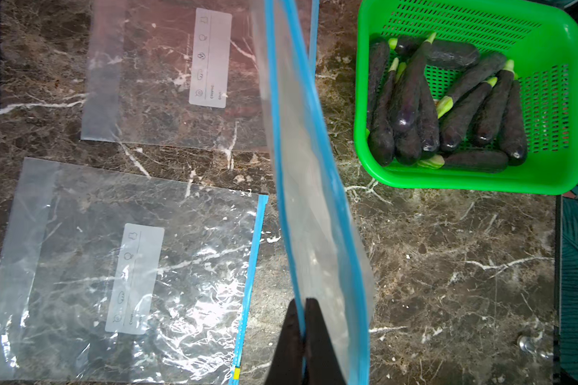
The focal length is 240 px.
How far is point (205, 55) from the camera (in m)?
0.367
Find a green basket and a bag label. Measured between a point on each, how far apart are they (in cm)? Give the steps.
Green basket: pixel (409, 5), depth: about 35.6 cm
Bag label: pixel (141, 240), depth: about 34.2 cm
Difference across the image: about 50.3 cm
Depth difference = 35.6 - 34.2 = 1.4 cm
Total distance = sqrt(difference across the image^2 + depth difference^2) = sqrt(50.3^2 + 1.4^2) = 50.3 cm
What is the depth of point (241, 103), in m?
0.374
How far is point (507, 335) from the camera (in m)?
0.446
